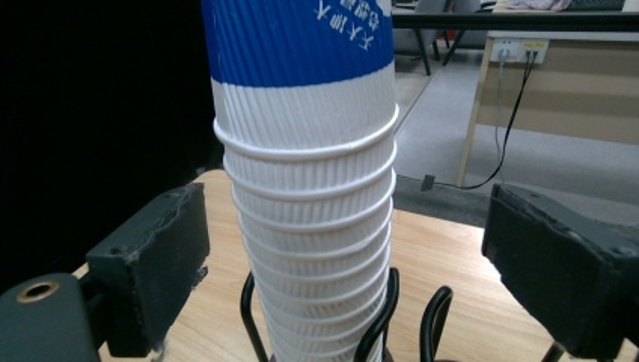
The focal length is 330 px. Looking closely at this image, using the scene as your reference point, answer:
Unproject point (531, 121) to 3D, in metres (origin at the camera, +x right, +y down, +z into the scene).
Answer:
(0.839, -0.233, 1.282)

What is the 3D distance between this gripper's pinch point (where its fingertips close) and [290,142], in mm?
27

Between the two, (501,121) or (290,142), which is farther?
(501,121)

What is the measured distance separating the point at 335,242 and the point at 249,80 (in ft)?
0.236

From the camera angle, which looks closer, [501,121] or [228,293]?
[228,293]

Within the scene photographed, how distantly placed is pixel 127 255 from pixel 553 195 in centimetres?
180.7

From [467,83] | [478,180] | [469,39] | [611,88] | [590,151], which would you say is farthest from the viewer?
[469,39]

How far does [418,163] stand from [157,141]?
126.7 centimetres

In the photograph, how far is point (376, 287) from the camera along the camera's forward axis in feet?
0.554

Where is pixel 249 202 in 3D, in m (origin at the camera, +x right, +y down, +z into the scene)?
(-0.029, 0.009, 0.137)

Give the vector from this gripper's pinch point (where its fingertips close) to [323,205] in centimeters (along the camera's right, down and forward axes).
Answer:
(-0.7, 0.3, 1.4)

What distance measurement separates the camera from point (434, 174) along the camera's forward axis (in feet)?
5.509

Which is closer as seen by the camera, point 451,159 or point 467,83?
point 451,159

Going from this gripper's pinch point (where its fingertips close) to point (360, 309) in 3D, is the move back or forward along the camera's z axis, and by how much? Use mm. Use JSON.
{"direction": "forward", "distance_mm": 54}

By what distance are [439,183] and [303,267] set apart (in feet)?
5.202

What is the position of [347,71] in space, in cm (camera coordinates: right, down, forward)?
(0.9, -3.5, 10.5)

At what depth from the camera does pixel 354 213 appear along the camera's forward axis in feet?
0.435

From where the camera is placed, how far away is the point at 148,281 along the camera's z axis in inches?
2.59

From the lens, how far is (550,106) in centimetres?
122.5

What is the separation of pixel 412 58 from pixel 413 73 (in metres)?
0.559

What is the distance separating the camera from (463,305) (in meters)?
0.326

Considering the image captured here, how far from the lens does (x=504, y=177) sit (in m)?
1.615

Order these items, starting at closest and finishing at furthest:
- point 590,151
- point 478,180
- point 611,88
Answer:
point 611,88, point 478,180, point 590,151

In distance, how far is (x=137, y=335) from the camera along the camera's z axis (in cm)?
6.6

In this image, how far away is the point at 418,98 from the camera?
2.535 m

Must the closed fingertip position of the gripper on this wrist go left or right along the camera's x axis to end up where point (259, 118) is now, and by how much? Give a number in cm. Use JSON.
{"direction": "left", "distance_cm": 2.9}
